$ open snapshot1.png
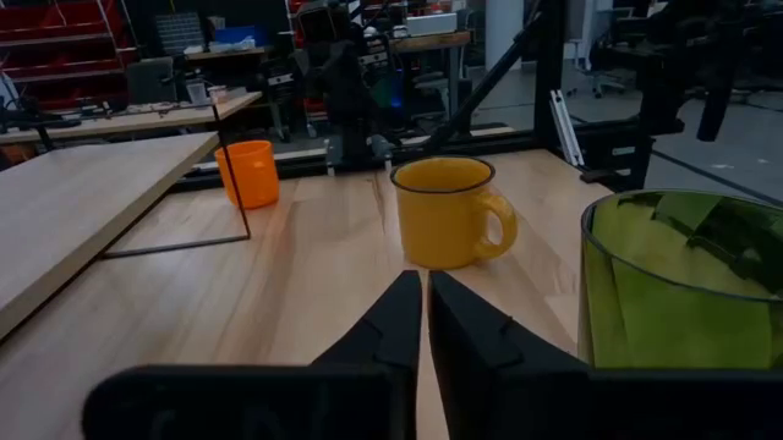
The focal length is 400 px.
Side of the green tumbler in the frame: right.
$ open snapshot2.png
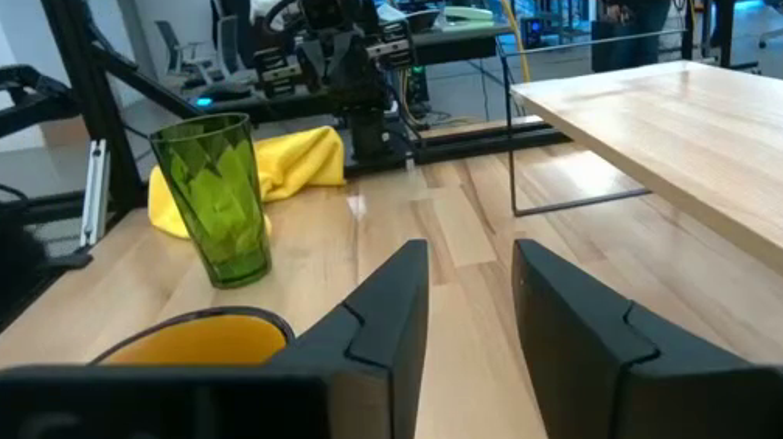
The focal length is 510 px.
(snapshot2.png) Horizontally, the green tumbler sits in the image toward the left.
